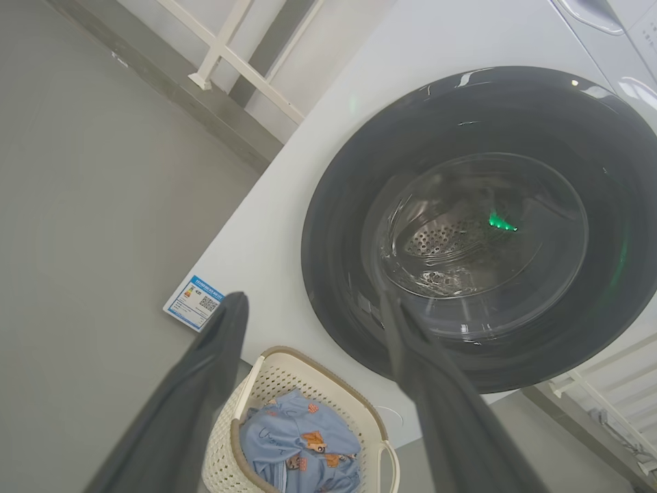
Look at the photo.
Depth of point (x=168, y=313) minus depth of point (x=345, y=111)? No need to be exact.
around 221 millimetres
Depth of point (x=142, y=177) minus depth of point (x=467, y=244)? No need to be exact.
around 262 millimetres
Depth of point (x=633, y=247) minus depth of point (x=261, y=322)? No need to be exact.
around -161 millimetres
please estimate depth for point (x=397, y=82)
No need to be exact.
around 374 millimetres
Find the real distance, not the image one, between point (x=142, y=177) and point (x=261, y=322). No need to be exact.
around 485 millimetres
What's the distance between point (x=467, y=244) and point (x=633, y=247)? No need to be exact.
around 199 millimetres
